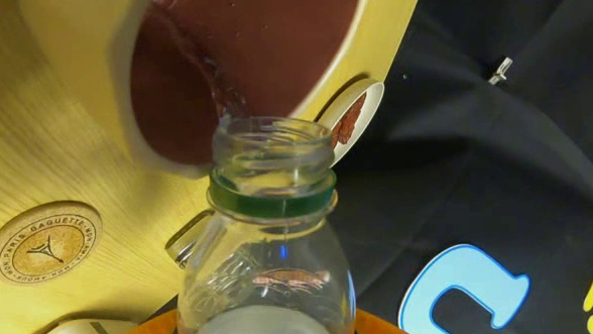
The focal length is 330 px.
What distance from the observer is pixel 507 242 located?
66.1cm

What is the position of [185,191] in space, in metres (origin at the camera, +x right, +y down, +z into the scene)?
(-0.110, 0.027, 0.312)

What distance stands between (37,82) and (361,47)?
419 millimetres

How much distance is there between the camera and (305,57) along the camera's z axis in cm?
10.5

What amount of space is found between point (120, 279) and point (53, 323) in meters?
0.104

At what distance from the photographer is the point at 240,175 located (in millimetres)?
82

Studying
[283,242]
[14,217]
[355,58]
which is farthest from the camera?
[355,58]

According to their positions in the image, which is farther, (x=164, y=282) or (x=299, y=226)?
(x=164, y=282)

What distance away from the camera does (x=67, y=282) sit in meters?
0.225

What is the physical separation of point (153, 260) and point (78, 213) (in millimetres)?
206

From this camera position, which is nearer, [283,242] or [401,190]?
[283,242]

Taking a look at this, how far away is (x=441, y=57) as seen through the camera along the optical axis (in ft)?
2.972

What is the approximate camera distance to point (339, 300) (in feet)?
0.311

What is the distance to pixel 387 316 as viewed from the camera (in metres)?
0.566

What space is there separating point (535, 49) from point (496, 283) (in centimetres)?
73.3

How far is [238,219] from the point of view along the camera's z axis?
0.087 meters

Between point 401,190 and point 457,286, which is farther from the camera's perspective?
point 401,190

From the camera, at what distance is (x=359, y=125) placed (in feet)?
2.060

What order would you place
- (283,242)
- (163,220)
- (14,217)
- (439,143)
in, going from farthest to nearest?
(439,143), (163,220), (14,217), (283,242)

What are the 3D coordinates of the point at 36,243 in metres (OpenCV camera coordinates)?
(-0.172, 0.059, 0.165)

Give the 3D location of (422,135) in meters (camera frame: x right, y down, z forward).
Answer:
(0.332, -0.095, 0.825)

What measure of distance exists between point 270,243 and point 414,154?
2.501 ft

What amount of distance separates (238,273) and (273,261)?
1.1 centimetres
